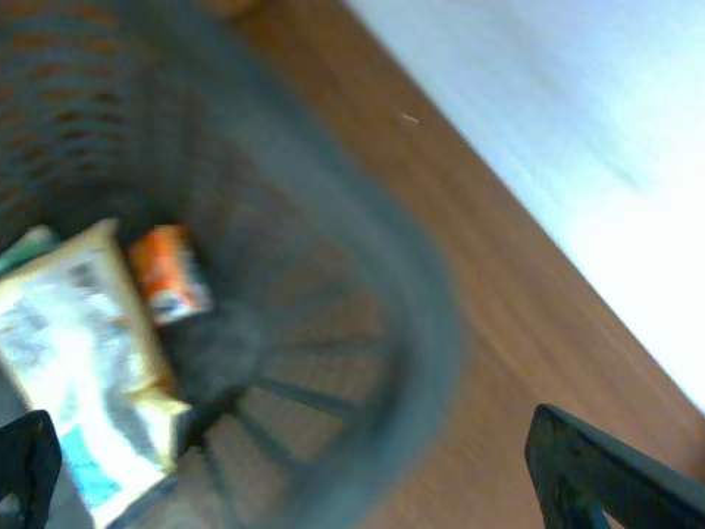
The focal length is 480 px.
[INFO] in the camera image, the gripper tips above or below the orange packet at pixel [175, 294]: below
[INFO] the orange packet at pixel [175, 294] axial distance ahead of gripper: 9.6 inches
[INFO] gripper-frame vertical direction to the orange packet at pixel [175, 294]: down
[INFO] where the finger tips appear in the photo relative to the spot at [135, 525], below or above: above
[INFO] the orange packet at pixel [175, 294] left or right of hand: left
